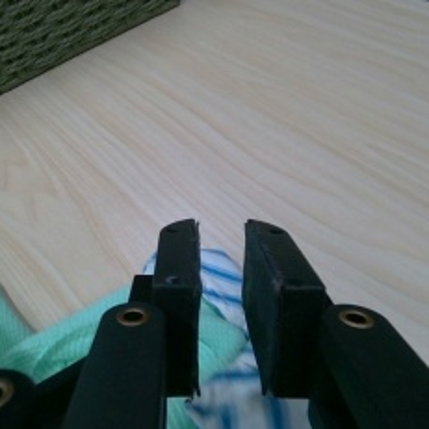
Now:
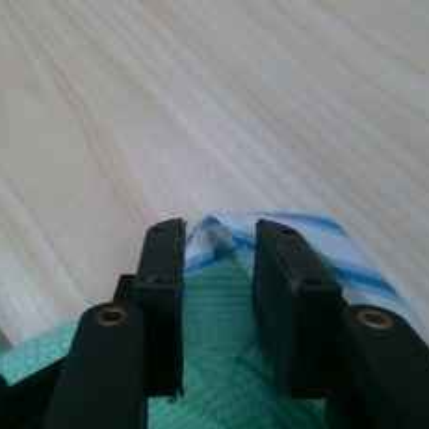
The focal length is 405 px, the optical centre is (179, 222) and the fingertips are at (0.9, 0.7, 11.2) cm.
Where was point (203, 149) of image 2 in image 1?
[155, 222]
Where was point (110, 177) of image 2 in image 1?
[100, 241]
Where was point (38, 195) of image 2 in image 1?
[56, 254]
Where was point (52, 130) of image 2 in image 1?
[64, 216]
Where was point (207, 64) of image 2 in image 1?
[157, 173]
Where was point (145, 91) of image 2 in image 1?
[120, 190]
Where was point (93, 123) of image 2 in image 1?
[89, 210]
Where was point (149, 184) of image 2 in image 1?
[123, 243]
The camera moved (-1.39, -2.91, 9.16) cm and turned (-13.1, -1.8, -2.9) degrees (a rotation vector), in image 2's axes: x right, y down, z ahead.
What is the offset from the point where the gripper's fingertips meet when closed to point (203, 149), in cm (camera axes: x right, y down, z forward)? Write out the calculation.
In image 1: (155, 222)
Lens distortion: small
Corrected for the turn = (155, 222) rotated by (13.1, 1.8, 2.9) degrees = (170, 127)
Disparity in x = 170 − 203 = -33 px
Pixels from centre = 170 − 179 = -9 px
Depth = (focal length × move right − pixels from centre × move ahead) / disparity = (405 × (-1.39) − (-9) × 9.16) / (-33) = (-562.95 − (-82.44)) / (-33) = -480.51 / (-33) = 14.6 cm
Right of the camera = (x − centre x) × depth / focal length = (203 − 179) × 14.6 / 405 = 0.9 cm
Down from the camera = (y − centre y) × depth / focal length = (149 − 222) × 14.6 / 405 = -2.6 cm
From the fingertips = (right, down, depth) − fingertips = (0.9, -2.6, 14.6) − (0.9, 0.7, 11.2) = (0.0, -3.3, 3.4) cm
Would closing now pinch that exact spot? no
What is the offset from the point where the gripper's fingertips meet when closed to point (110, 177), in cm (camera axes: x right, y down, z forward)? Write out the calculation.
In image 1: (100, 241)
Lens distortion: small
Corrected for the turn = (100, 241) rotated by (13.1, 1.8, 2.9) degrees = (113, 144)
Disparity in y = 144 − 177 = -33 px
Pixels from centre = 144 − 222 = -78 px
Depth = (focal length × move down − pixels from centre × move ahead) / disparity = (405 × (-2.91) − (-78) × 9.16) / (-33) = (-1178.55 − (-714.48)) / (-33) = -464.07 / (-33) = 14.1 cm
Right of the camera = (x − centre x) × depth / focal length = (110 − 179) × 14.1 / 405 = -2.4 cm
Down from the camera = (y − centre y) × depth / focal length = (177 − 222) × 14.1 / 405 = -1.6 cm
From the fingertips = (right, down, depth) − fingertips = (-2.4, -1.6, 14.1) − (0.9, 0.7, 11.2) = (-3.3, -2.3, 2.9) cm
Would closing now pinch that exact spot? no
